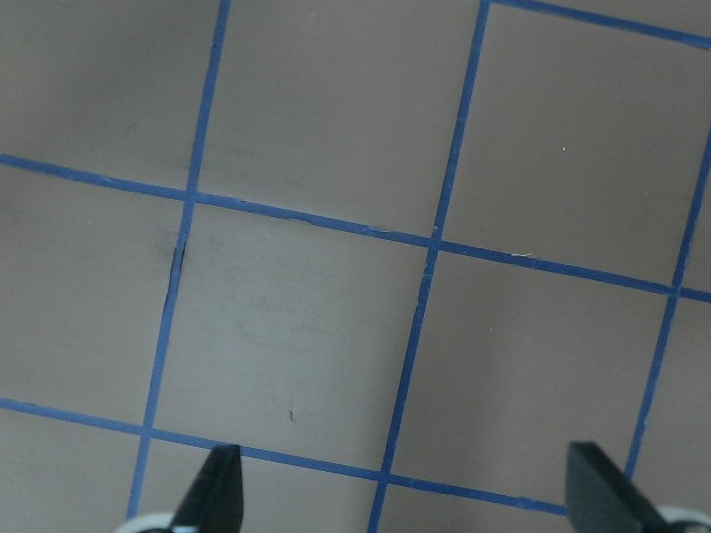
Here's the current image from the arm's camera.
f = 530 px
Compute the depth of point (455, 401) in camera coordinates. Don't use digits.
Fifty-three centimetres.
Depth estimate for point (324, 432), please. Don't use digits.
Fifty-three centimetres.
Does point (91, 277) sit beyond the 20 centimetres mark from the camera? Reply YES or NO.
YES.
